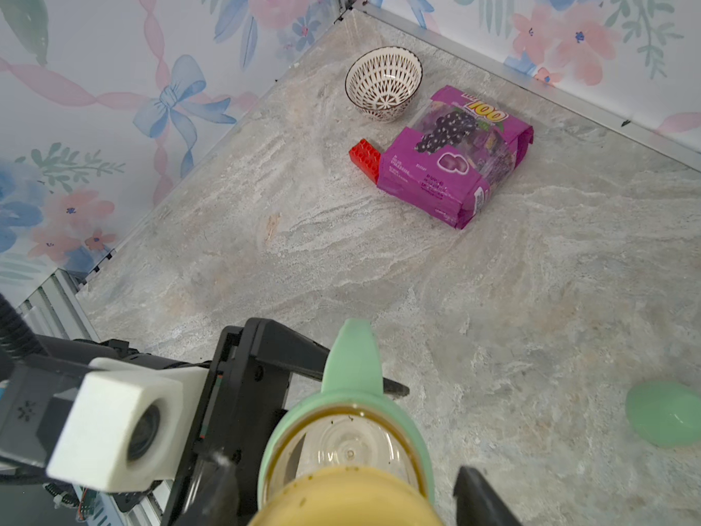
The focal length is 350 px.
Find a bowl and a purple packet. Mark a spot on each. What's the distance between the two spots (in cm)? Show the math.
Bowl: pixel (386, 71), depth ≈ 54.5 cm
Purple packet: pixel (452, 154), depth ≈ 42.9 cm
Offset in the image plane ≈ 17.9 cm
Depth offset = 54.5 − 42.9 = 11.6 cm
Total distance = √(offset in the image plane² + depth offset²) = √(17.9² + 11.6²) = 21.3 cm
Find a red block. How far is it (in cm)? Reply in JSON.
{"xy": [366, 156], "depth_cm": 52.3}
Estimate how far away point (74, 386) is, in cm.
10.8
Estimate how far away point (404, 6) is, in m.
0.631
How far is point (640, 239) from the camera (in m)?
0.422
